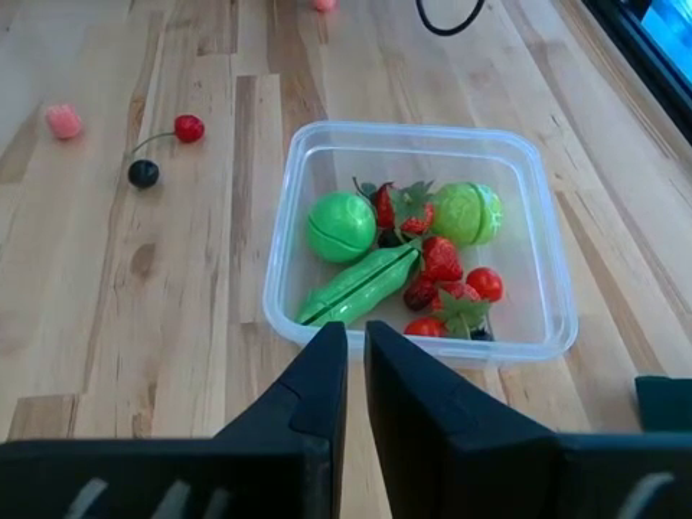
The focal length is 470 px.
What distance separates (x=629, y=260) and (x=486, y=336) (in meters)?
0.162

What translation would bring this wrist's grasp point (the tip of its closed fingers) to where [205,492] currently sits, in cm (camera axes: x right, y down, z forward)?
(-1.2, -0.1, -7.5)

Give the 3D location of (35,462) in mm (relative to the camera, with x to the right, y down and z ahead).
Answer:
(-23, 15, 33)

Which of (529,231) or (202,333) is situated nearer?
(202,333)

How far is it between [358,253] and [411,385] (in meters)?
0.289

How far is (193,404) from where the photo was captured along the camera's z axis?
31.3cm

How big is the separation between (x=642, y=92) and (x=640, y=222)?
20.0cm

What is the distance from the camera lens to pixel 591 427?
0.324 m

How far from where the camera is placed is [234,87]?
51.6 cm

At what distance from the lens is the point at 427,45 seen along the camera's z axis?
0.579 metres

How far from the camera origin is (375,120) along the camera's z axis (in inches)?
19.45

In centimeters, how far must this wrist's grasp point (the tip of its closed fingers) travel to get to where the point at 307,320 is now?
21.7

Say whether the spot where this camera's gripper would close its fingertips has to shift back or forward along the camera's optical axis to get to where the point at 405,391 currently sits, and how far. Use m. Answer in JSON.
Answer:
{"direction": "back", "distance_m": 0.036}

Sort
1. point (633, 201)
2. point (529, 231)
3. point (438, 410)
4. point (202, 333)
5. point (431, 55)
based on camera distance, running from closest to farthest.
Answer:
point (438, 410), point (202, 333), point (529, 231), point (633, 201), point (431, 55)

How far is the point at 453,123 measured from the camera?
0.499 meters

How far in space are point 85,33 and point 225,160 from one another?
31.2cm

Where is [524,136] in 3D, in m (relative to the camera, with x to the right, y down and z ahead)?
(0.181, -0.126, 0.493)

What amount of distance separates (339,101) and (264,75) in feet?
0.317

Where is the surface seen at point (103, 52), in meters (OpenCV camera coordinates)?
(-0.298, -0.254, 0.547)

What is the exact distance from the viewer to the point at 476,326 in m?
0.333

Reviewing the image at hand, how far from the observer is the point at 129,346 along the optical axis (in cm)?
33.4

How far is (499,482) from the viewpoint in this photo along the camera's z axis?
0.046 metres

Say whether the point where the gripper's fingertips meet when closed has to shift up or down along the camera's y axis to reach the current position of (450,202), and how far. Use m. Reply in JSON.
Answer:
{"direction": "up", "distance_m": 0.063}

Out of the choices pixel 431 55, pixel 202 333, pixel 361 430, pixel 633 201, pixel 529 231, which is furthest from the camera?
pixel 431 55

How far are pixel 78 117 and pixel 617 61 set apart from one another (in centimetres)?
61.1

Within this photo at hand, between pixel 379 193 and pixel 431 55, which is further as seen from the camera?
pixel 431 55
